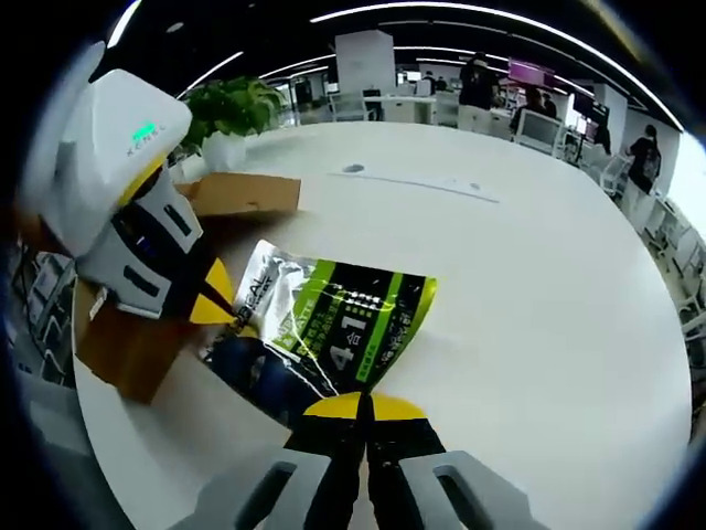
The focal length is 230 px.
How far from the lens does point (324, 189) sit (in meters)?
0.341

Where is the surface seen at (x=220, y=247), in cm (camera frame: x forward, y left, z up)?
(26.2, 18.8, 4.7)

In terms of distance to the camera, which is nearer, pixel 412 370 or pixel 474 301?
pixel 412 370

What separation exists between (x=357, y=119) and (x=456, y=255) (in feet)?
10.343

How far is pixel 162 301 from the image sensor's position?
0.100 metres

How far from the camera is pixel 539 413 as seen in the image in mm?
108

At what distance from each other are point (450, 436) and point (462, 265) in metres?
0.151

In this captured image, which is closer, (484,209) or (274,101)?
(484,209)

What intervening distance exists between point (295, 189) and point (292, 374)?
0.727ft

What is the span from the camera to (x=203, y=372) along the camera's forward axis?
0.487 ft

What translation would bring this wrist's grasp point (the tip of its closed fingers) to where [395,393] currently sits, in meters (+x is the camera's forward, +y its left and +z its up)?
(0.009, -0.009, -0.014)

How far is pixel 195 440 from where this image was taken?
0.109m

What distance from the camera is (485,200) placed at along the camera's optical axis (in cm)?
29.4

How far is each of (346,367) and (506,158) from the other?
62.4 cm

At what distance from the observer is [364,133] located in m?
0.629

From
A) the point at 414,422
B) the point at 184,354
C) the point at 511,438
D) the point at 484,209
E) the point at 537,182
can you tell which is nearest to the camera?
the point at 414,422

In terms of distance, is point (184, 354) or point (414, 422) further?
point (184, 354)

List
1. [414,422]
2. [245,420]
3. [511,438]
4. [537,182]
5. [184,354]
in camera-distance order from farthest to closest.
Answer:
[537,182] > [184,354] > [245,420] > [511,438] > [414,422]

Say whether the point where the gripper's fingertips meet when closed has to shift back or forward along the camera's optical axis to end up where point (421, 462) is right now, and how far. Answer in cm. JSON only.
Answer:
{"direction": "back", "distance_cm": 7.5}

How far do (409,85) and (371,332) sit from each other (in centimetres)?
556.7

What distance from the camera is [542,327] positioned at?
15.3 cm

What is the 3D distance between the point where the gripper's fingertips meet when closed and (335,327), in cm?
4.3

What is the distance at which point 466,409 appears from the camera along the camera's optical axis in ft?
0.403

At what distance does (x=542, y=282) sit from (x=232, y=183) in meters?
0.311

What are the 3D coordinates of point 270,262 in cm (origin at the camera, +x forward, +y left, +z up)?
(18.2, 7.6, 1.8)

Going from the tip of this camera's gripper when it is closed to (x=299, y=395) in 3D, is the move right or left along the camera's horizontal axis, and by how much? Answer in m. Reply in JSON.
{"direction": "left", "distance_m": 0.051}

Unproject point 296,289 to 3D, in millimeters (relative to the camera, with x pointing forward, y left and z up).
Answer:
(166, 49, -4)
